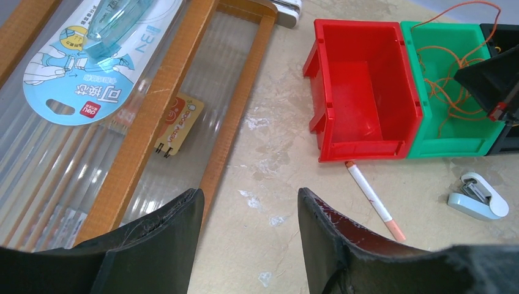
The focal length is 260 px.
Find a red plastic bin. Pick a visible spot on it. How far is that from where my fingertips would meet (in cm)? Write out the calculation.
Where the fingertips would meet: at (249, 194), depth ≈ 14.8 cm
Red plastic bin: at (365, 122), depth ≈ 39.2 cm
Forward = object depth - fingertip depth = 39.2 - 14.8 = 24.4 cm
Right of the fingertips ≈ 15.9 cm
Down from the fingertips ≈ -6.5 cm
Total distance = √(forward² + right² + down²) = √(24.4² + 15.9² + (-6.5)²) = 29.8 cm
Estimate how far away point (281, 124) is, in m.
0.38
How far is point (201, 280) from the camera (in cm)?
31.1
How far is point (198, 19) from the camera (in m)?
0.23
